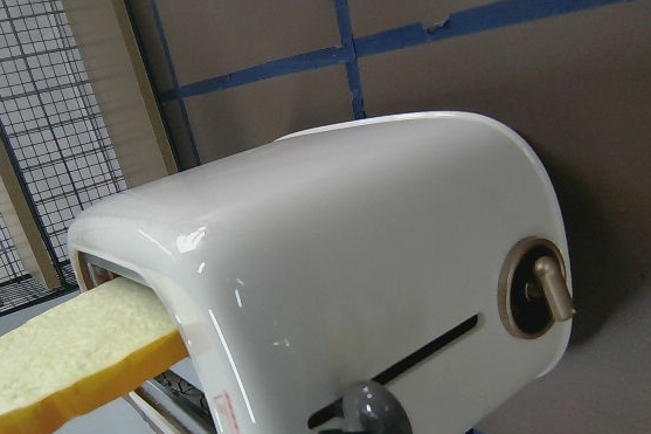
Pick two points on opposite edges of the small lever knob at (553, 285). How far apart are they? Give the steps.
Real size ~ 2.5 cm
Endpoints: (541, 258), (568, 318)
Apparent size = sqrt((568 - 541)**2 + (318 - 258)**2) = 66 px
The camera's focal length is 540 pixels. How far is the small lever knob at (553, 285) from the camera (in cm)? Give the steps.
Depth = focal length * real size / apparent size = 540 * 2.5 / 66 = 20.5 cm
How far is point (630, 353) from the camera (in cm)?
23.6
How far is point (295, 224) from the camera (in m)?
0.174
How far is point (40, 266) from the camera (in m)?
0.491
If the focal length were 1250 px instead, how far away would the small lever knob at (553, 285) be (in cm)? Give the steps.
Depth = focal length * real size / apparent size = 1250 * 2.5 / 66 = 47.3 cm
